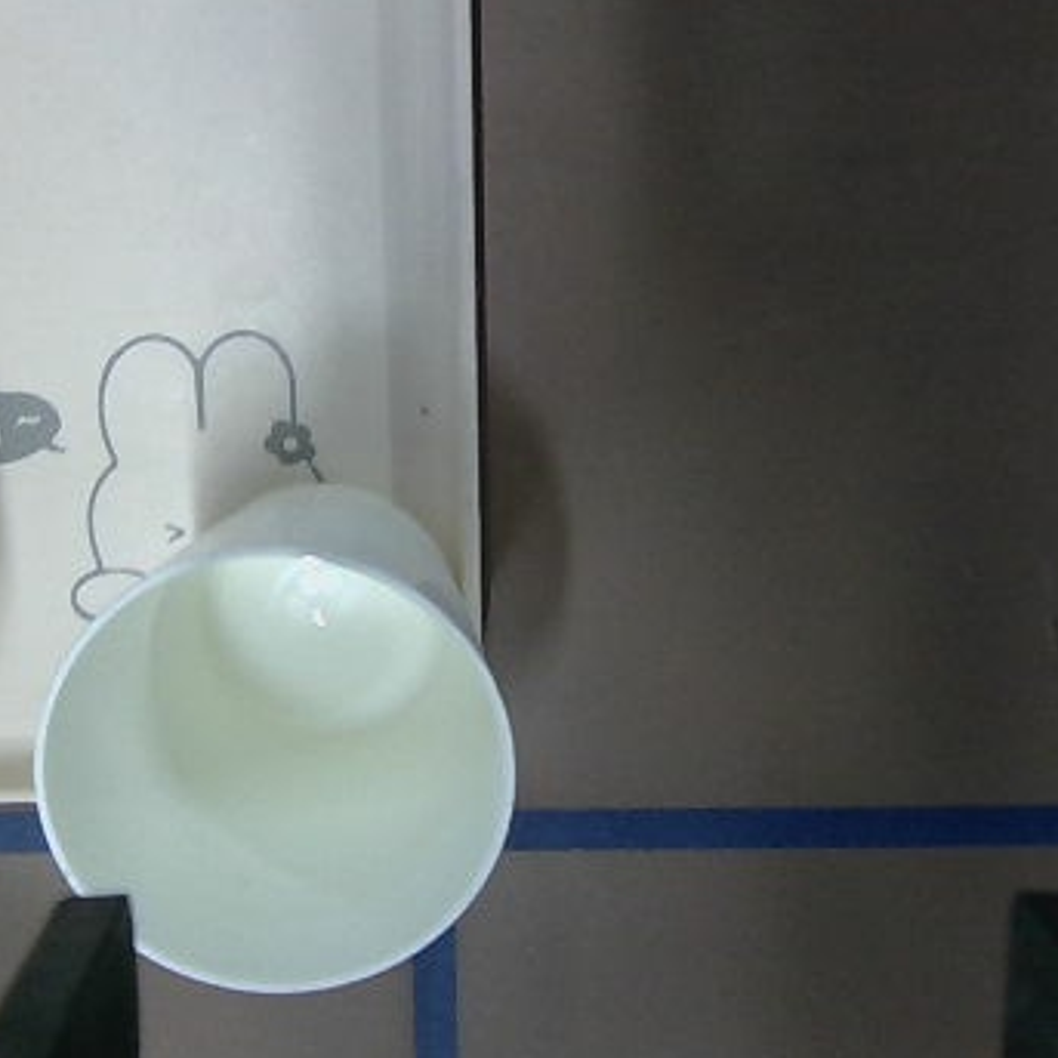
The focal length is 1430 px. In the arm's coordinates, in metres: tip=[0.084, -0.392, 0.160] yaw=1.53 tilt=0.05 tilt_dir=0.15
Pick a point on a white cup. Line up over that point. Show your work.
White cup: at (276, 744)
Where the gripper would land: (529, 562)
Error right in the picture ~ -0.056 m
Error up in the picture ~ -0.036 m
Picture right, in the arm's axes = (cos(yaw), sin(yaw)) = (cos(1.53), sin(1.53)) = (0.041, 0.999)
Picture up, in the arm's axes = (-sin(yaw), cos(yaw)) = (-0.999, 0.041)
Move = error right * picture right + error up * picture up = -0.056 * (0.041, 0.999) + (-0.036) * (-0.999, 0.041) = (0.034, -0.057) m
Target = tip + move = (0.084, -0.392) + (0.034, -0.057) = (0.118, -0.449) m
Length of the move = sqrt(0.034**2 + (-0.057)**2) = 0.066 m
Lined up already (within 0.02 m)? 0.066 >= 0.02, so no
